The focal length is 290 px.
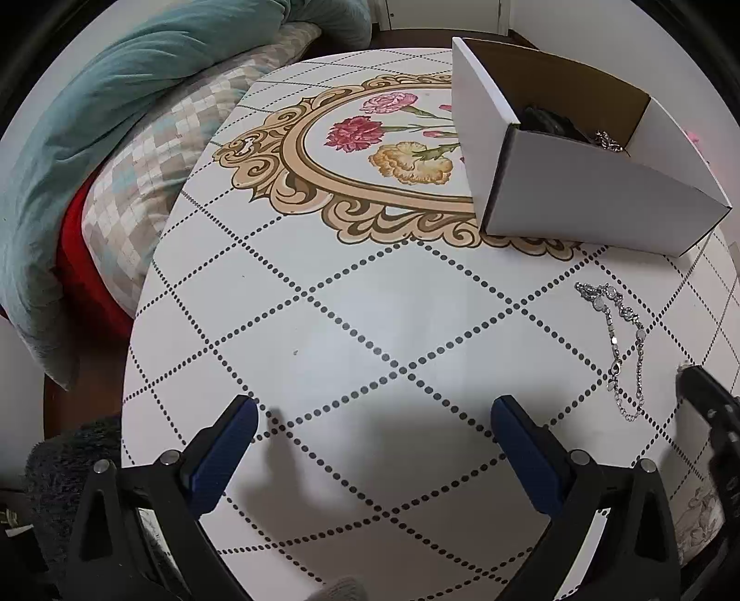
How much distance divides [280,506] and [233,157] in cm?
25.6

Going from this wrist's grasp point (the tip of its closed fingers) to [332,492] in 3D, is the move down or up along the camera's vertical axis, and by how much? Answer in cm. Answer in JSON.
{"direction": "down", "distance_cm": 4.6}

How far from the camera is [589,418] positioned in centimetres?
10.2

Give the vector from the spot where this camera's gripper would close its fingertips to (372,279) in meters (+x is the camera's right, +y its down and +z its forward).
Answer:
(0.000, -0.052, 0.009)

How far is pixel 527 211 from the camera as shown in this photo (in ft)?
0.376

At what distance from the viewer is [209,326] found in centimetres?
14.5

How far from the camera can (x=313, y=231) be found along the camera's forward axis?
6.07 inches

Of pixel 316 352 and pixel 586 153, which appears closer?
pixel 586 153

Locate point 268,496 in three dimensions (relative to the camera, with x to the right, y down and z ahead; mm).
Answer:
(-51, 90, 112)

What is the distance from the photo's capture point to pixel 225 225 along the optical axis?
0.552ft

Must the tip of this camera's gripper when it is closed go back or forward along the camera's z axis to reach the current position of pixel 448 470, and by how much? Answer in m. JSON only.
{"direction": "back", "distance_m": 0.024}

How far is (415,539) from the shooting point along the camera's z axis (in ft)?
0.321

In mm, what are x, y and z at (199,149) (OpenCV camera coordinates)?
(-196, -187, 236)

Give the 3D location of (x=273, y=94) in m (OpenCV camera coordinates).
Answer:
(-0.110, -0.243, 0.229)

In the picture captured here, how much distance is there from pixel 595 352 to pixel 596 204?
74 millimetres

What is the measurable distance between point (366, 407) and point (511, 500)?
0.271 ft

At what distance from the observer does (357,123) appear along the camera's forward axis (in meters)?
0.184

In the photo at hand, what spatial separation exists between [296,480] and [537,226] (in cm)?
17.4

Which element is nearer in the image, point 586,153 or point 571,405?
point 586,153

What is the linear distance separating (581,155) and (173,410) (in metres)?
0.240

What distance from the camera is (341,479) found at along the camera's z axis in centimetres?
11.2

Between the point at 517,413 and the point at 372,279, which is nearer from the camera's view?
the point at 517,413

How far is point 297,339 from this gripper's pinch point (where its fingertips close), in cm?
4.3

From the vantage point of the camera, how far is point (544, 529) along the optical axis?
8.8 cm

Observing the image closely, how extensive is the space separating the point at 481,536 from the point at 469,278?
0.413ft
